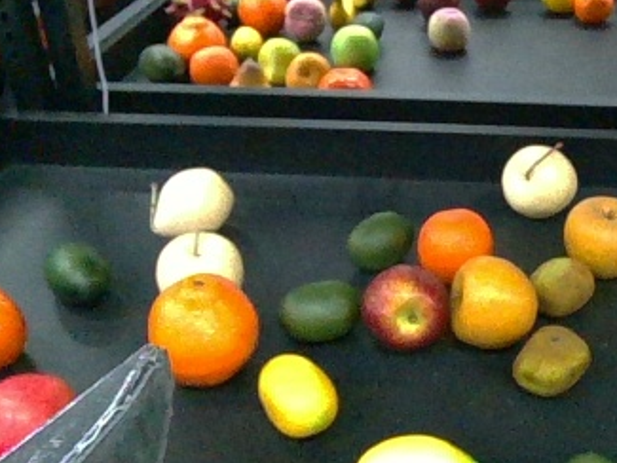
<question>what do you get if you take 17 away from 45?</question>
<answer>45 minus 17 is 28.</answer>
<question>Estimate depth: the point at (386, 249). No need to be exact.</question>
<answer>0.83 m.</answer>
<question>Distance of the point at (481, 272) relative to the smaller yellow fruit at (299, 393)? No need to be exact.</question>
<answer>0.21 m.</answer>
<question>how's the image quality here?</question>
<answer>grainy and a bit soft</answer>
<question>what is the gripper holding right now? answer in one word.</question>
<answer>nothing</answer>
<question>I want to know how far the point at (59, 4) is from the point at (536, 148). No need to be exact.</question>
<answer>0.67 m.</answer>
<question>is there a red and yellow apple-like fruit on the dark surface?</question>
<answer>yes, there's a reddish fruit with a yellow patch sitting among the others.</answer>
<question>What's the depth of the point at (481, 272) in this frame? No need to be exact.</question>
<answer>0.71 m.</answer>
